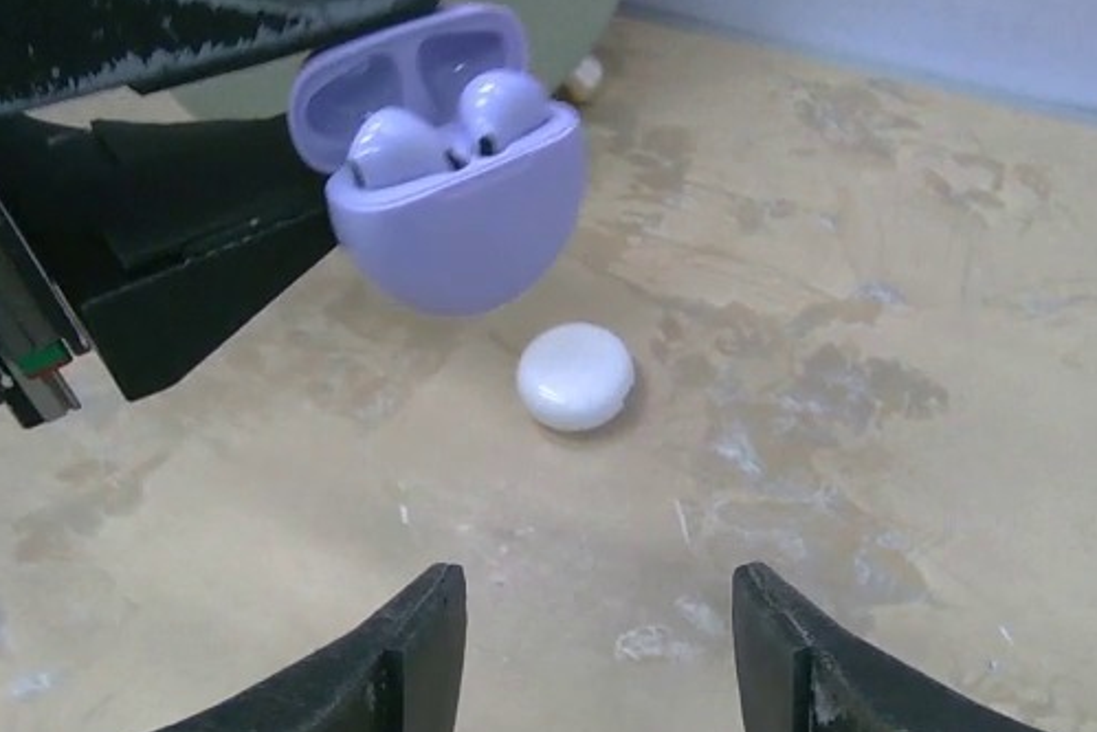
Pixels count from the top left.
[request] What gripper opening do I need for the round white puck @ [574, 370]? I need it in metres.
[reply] That'd be about 0.046 metres.
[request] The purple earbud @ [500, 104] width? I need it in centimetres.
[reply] Somewhere near 1.5 centimetres.
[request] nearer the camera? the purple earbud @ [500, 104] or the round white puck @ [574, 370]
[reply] The purple earbud is closest.
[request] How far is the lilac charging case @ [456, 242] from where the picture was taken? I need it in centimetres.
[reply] Close to 15.3 centimetres.
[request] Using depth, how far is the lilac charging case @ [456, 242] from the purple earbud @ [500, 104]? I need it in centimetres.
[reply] They're about 2.5 centimetres apart.
